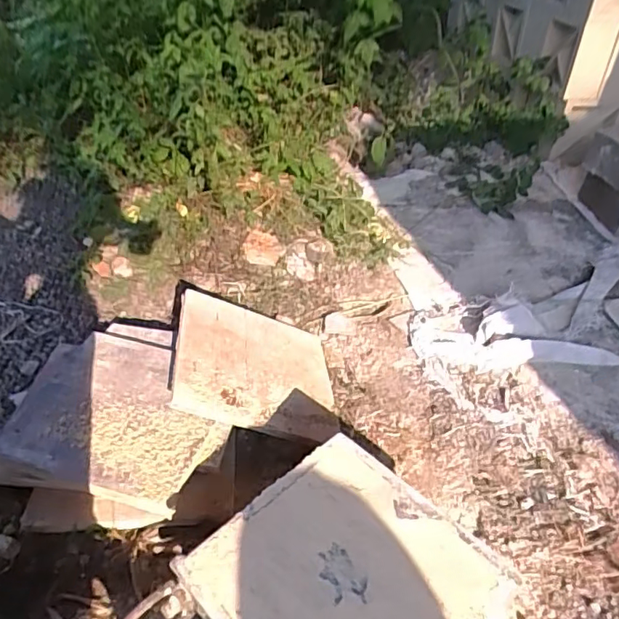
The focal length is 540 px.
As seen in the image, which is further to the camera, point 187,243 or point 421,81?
point 421,81

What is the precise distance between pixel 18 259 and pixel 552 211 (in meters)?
1.27

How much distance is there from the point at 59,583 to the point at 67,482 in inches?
4.44

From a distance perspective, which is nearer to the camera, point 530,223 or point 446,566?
point 446,566

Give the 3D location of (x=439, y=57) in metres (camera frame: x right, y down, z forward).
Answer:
(0.483, -0.937, 2.000)

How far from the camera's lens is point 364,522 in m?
0.54

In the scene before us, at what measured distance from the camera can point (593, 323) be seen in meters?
1.02

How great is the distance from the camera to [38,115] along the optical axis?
1247mm

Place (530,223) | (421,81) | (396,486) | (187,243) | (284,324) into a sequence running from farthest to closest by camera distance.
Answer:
(421,81) → (530,223) → (187,243) → (284,324) → (396,486)

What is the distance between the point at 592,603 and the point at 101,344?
72.7cm

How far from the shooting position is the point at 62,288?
0.99 meters

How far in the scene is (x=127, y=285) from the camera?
1.03 metres

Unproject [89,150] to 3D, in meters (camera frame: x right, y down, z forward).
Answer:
(-0.487, -0.354, 1.192)

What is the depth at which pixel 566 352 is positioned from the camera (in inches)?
37.43

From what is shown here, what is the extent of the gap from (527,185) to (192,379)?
114.9 cm

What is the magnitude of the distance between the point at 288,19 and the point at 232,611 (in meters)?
1.51

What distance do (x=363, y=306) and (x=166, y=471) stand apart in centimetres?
51.4

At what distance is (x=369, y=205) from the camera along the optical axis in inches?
50.50

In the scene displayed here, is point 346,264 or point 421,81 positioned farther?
point 421,81

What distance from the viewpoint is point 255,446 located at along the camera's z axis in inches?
29.89

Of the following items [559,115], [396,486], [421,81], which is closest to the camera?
[396,486]

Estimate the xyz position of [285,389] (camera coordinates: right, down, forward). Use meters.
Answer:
(-0.036, 0.117, 0.791)

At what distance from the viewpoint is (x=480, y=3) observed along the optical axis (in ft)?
6.54
